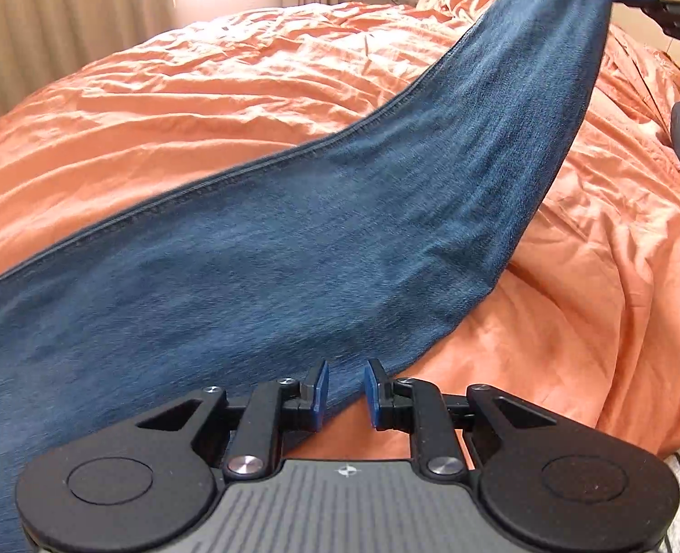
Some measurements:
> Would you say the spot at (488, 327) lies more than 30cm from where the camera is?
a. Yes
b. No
b
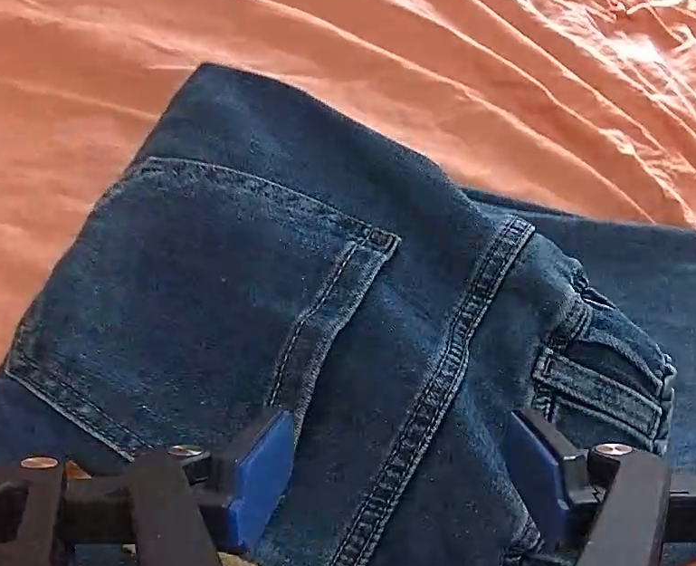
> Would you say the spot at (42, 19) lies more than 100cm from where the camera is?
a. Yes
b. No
b
